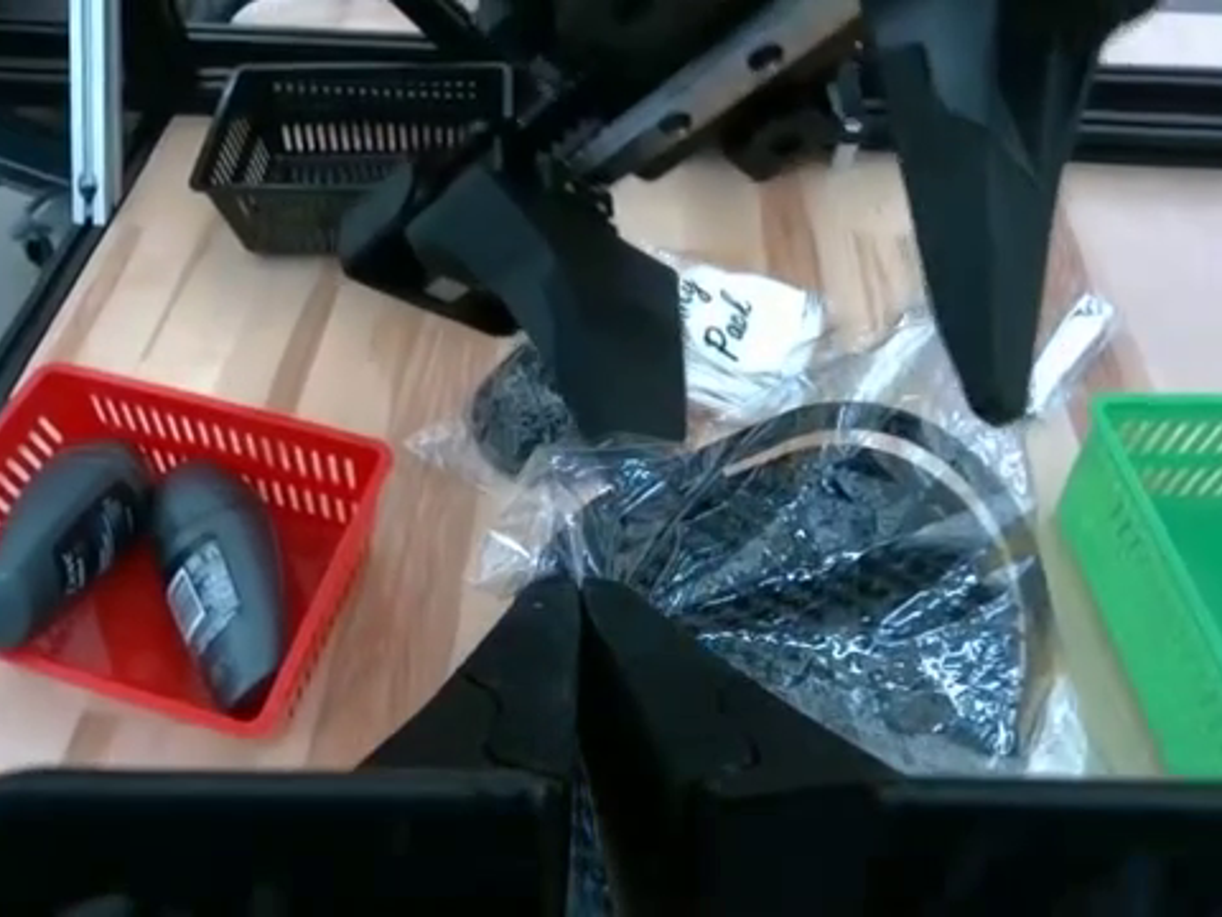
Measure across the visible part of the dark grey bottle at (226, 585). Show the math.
Real size ≈ 4.0 cm
Edge pixels: (168, 599), (279, 574)
Apparent size = √((279 − 168)² + (599 − 574)²) = 114 px
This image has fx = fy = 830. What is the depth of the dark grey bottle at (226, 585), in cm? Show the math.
Distance = focal length × real size ÷ apparent size = 830 × 4.0 ÷ 114 = 29.1 cm
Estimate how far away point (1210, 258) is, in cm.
43.2
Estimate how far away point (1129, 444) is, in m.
0.32
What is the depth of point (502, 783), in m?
0.04
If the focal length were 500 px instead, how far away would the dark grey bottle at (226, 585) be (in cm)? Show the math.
Distance = focal length × real size ÷ apparent size = 500 × 4.0 ÷ 114 = 17.5 cm
